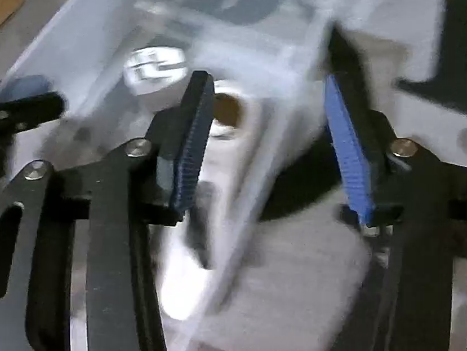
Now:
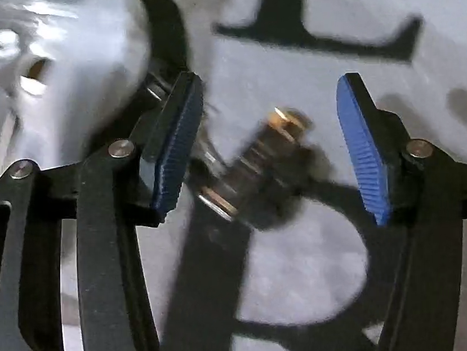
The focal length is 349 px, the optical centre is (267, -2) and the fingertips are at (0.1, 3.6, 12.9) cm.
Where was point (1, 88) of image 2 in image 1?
[146, 110]
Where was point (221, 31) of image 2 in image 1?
[401, 85]
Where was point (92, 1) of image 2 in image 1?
[257, 25]
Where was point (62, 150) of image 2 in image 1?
[233, 199]
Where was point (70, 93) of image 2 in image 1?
[254, 138]
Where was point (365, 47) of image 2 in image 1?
out of view
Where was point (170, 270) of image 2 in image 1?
[336, 322]
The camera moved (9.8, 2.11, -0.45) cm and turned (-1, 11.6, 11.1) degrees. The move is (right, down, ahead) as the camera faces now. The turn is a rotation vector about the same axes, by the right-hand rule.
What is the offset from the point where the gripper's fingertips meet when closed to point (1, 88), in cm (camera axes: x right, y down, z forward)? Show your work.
Same point in image 1: (146, 110)
Lens distortion: too large to triangulate
Depth by eye ≈ 20.8 cm
Right of the camera ≈ -20.9 cm
Down from the camera ≈ 7.1 cm
Offset = (right, down, depth) - fingertips = (-20.9, 7.1, 20.8) - (0.1, 3.6, 12.9) = (-21.0, 3.5, 7.9) cm
Would the fingertips close on that exact spot? no
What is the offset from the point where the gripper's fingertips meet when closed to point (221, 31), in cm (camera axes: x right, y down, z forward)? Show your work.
Same point in image 1: (401, 85)
Lens distortion: too large to triangulate
Depth by eye ≈ 27.1 cm
Right of the camera = (x - centre x) · depth / focal length = (221 - 267) · 27.1 / 349 = -3.6 cm
Down from the camera = (y - centre y) · depth / focal length = (31 - (-2)) · 27.1 / 349 = 2.6 cm
Offset = (right, down, depth) - fingertips = (-3.6, 2.6, 27.1) - (0.1, 3.6, 12.9) = (-3.7, -1.0, 14.2) cm
Would the fingertips close on that exact spot? no
